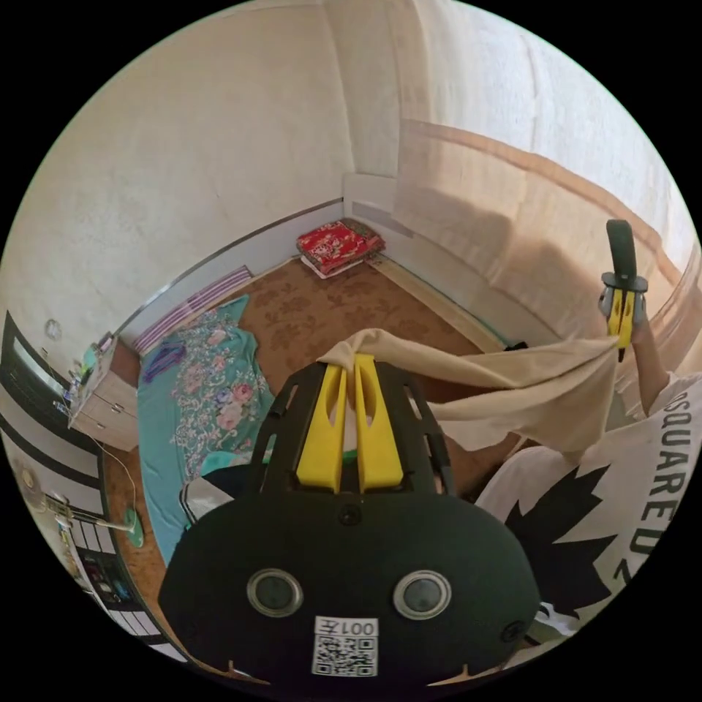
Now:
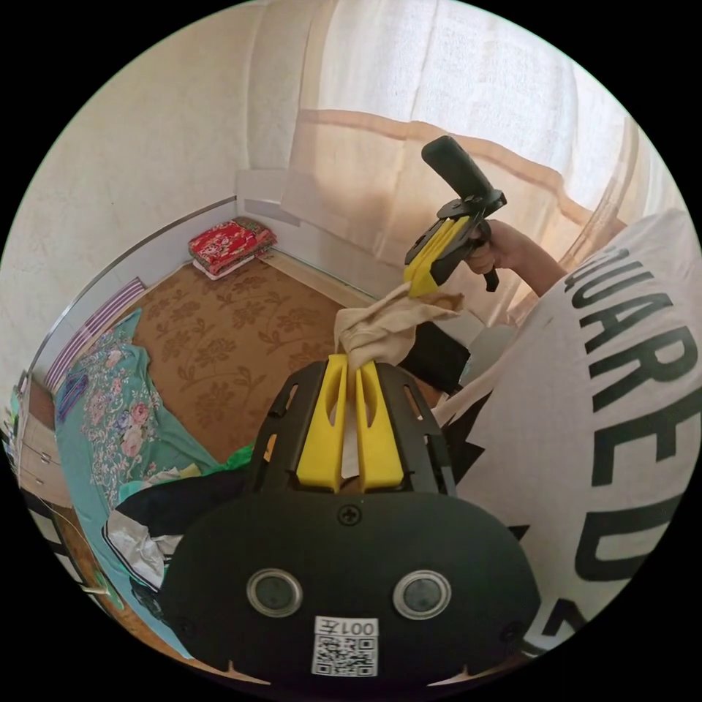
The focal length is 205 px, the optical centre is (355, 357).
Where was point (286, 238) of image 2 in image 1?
[396, 246]
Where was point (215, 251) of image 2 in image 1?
[326, 252]
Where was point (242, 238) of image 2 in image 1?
[352, 241]
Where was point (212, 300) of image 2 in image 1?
[322, 299]
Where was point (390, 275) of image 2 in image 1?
[502, 303]
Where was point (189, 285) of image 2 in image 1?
[299, 280]
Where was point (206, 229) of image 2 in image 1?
[314, 227]
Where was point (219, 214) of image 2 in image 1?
[326, 214]
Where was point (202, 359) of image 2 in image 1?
[312, 354]
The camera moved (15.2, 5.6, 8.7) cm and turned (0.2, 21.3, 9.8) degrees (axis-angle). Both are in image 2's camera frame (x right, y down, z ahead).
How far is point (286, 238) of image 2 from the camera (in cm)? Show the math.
In image 1: (396, 246)
Lens distortion: too large to triangulate
Estimated depth ≈ 137.7 cm
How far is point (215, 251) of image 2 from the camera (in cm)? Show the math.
In image 1: (326, 252)
Lens distortion: too large to triangulate
Estimated depth ≈ 117.5 cm
